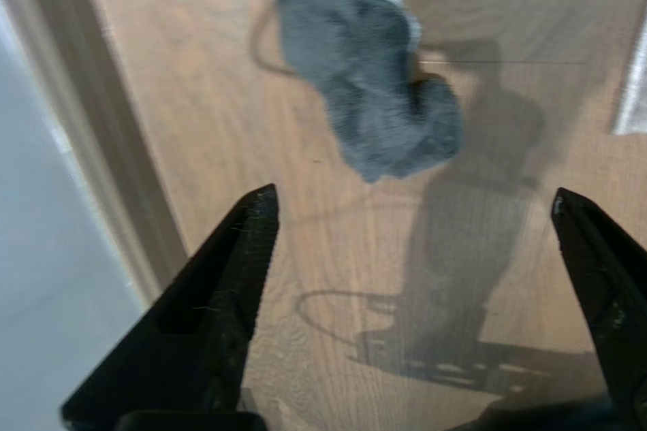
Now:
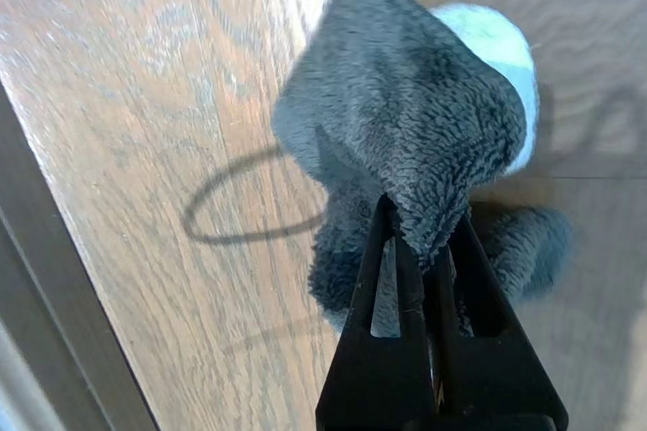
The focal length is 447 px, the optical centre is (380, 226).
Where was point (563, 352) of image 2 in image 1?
[474, 187]
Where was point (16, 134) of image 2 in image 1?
[100, 25]
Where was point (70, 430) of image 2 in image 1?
[139, 244]
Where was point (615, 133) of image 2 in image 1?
[499, 32]
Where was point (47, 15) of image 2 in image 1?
out of view
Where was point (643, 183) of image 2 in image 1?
[517, 66]
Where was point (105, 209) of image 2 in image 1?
[160, 84]
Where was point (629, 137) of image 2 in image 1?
[507, 35]
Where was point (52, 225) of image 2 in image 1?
[123, 95]
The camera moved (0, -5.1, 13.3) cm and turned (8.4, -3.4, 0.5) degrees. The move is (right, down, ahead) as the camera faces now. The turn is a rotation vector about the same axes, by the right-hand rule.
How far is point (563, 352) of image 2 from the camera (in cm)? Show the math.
In image 1: (474, 187)
Lens distortion: small
Corrected for the turn = (474, 187) rotated by (-8.4, 3.4, -0.5) degrees = (502, 252)
Disparity in y = 252 − 352 = -100 px
Pixels from centre = 252 − 226 = 26 px
Depth = (focal length × move down − pixels from centre × move ahead) ÷ disparity = (447 × (-5.1) − 26 × 13.3) ÷ (-100) = (-2279.7 − 345.8) ÷ (-100) = -2625.5 ÷ (-100) = 26.3 cm
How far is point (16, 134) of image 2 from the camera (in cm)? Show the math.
In image 1: (100, 25)
Lens distortion: small
Corrected for the turn = (100, 25) rotated by (-8.4, 3.4, -0.5) degrees = (147, 107)
Disparity in x = 147 − 16 = 131 px
Pixels from centre = 147 − 380 = -233 px
Depth = (focal length × move right − pixels from centre × move ahead) ÷ disparity = (447 × 0 − (-233) × 13.3) ÷ 131 = (0 − (-3098.9)) ÷ 131 = 3098.9 ÷ 131 = 23.7 cm
